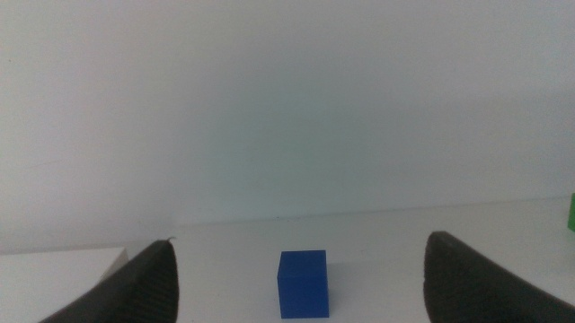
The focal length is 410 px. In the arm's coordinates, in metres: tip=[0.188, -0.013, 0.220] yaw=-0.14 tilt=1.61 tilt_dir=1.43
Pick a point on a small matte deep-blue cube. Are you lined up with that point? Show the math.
Small matte deep-blue cube: at (302, 272)
Where the gripper would land, going straight down: below the picture
Offset right in the picture ≈ 0.005 m
Offset up in the picture ≈ 0.254 m
Picture right, in the arm's axes = (cos(yaw), sin(yaw)) = (cos(-0.14), sin(-0.14)) = (0.990, -0.140)
Picture up, in the arm's axes = (-sin(yaw), cos(yaw)) = (0.140, 0.990)
Move = offset right × picture right + offset up × picture up = 0.005 × (0.990, -0.140) + 0.254 × (0.140, 0.990) = (0.041, 0.251) m
New position = tip + move = (0.188, -0.013) + (0.041, 0.251) = (0.229, 0.238) m
Length of the move = √(0.041² + 0.251²) = 0.254 m
Lined up (within 0.02 m)? 0.254 ≥ 0.02, so no
